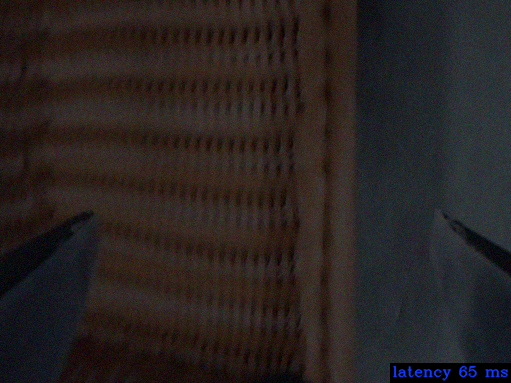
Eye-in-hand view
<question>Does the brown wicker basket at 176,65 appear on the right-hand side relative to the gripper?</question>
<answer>no</answer>
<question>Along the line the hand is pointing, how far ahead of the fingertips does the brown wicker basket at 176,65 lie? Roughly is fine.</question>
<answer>114 mm</answer>
